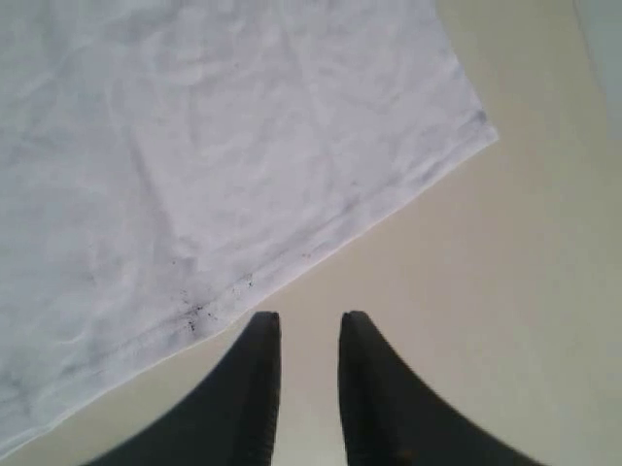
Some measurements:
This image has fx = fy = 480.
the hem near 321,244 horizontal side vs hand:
right
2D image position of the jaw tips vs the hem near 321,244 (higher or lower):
lower
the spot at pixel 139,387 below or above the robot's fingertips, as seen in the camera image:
below
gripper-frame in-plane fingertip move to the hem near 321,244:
0.4 inches right, then 2.3 inches down
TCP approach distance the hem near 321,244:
7.7 inches
